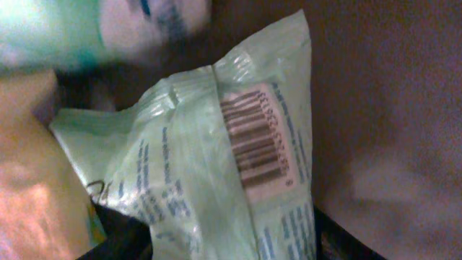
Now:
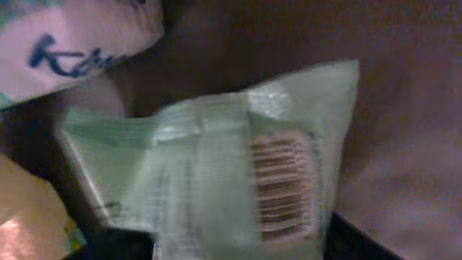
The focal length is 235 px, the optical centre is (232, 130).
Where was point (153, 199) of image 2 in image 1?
moved
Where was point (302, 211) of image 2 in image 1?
moved
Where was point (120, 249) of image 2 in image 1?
on the gripper
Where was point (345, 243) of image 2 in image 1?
on the gripper
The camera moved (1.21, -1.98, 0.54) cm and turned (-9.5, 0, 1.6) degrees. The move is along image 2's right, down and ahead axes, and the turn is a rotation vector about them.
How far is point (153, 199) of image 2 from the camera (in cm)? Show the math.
Match in image 1: it moved, so can't triangulate
Depth ≈ 7.5 cm
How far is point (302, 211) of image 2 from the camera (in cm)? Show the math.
Match in image 1: it moved, so can't triangulate
Depth ≈ 7.6 cm
